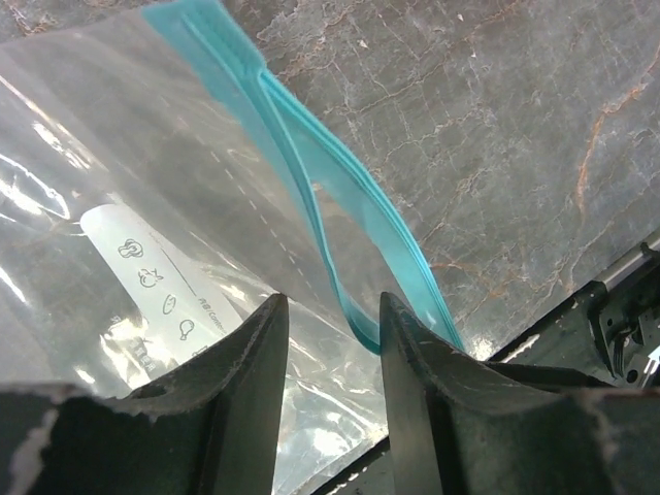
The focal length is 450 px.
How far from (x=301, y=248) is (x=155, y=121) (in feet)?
0.323

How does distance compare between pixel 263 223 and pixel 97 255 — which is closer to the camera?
pixel 97 255

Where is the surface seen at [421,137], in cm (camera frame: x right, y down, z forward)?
(5.6, -6.8, 27.4)

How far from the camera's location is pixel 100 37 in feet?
0.668

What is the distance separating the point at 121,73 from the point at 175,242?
3.26 inches

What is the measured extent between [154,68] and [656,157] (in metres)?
0.387

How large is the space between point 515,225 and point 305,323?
6.50 inches

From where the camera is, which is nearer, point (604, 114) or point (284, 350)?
point (284, 350)

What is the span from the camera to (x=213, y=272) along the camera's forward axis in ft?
0.766

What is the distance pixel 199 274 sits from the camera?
231 mm

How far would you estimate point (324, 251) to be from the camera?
0.251 metres

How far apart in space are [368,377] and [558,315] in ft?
0.547

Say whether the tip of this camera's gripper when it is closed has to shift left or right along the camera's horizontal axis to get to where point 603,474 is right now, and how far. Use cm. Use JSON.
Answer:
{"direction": "right", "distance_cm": 1.8}

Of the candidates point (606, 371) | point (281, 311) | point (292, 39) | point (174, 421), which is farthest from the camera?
point (606, 371)

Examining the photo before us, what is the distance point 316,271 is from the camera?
256mm

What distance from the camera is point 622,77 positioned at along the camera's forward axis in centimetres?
33.9

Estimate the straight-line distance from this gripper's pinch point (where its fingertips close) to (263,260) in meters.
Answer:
0.102

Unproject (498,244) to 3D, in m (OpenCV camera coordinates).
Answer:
(0.117, -0.002, 0.306)

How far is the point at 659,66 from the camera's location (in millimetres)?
355

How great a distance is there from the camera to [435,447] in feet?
0.211

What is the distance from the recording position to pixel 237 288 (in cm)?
23.9

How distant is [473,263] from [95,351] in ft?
0.755

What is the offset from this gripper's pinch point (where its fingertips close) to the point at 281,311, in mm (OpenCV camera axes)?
(-15, 0, -14)

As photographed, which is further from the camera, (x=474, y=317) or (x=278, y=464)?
(x=474, y=317)

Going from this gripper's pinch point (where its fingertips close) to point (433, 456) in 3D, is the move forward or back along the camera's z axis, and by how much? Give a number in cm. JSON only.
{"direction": "back", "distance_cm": 8.4}

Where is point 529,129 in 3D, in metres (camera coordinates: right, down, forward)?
(0.139, -0.082, 0.307)

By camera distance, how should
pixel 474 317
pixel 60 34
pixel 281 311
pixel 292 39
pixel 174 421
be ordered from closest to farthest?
pixel 174 421, pixel 281 311, pixel 60 34, pixel 292 39, pixel 474 317
